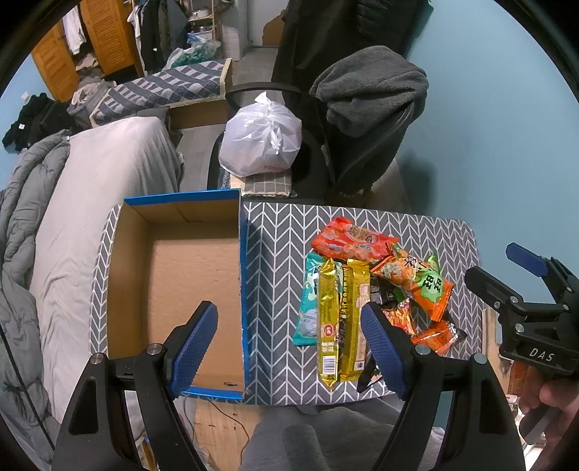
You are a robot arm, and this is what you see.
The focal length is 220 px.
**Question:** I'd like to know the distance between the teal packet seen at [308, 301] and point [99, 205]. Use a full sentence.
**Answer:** In the real scene, the teal packet seen at [308, 301] and point [99, 205] are separated by 906mm, point to point.

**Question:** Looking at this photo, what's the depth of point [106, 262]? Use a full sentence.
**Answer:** Seen from the camera, point [106, 262] lies at a depth of 368mm.

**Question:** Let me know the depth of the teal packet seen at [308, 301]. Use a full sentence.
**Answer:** Seen from the camera, the teal packet seen at [308, 301] lies at a depth of 364mm.

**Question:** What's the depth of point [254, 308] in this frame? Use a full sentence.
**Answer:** The estimated depth of point [254, 308] from the camera is 372mm.

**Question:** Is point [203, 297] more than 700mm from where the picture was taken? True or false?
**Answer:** False.

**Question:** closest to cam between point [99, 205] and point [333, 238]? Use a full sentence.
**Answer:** Looking at point [99, 205] and point [333, 238], what sits nearer the lens is point [333, 238].

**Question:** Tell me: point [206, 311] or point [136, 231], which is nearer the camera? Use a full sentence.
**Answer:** Of point [206, 311] and point [136, 231], the one in front from the camera's view is point [206, 311].

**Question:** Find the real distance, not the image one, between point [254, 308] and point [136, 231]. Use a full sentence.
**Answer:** The estimated distance from point [136, 231] to point [254, 308] is 265mm.

